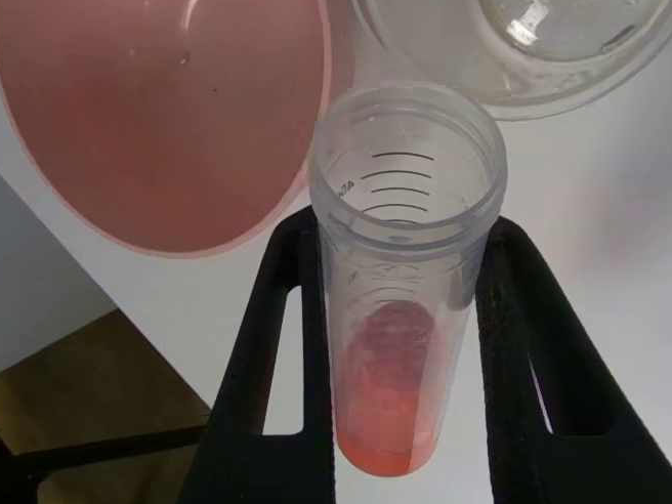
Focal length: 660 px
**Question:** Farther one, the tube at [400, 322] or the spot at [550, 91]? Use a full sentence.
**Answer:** In this photo, of the tube at [400, 322] and the spot at [550, 91], the more distant one is the spot at [550, 91].

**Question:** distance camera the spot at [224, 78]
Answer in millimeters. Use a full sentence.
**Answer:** The estimated depth of the spot at [224, 78] from the camera is 299mm.

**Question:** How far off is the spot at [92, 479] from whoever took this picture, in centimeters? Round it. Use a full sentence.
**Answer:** Relative to the camera, the spot at [92, 479] sits at a depth of 177cm.

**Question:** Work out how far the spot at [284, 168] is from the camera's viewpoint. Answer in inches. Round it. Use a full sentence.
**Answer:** The distance from the camera to the spot at [284, 168] is 11in.

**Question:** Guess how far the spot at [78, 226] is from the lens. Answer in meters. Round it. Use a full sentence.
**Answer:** The camera is separated from the spot at [78, 226] by 0.38m.

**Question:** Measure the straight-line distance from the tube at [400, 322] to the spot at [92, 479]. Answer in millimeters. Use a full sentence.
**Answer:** The distance from the tube at [400, 322] to the spot at [92, 479] is 1883mm.

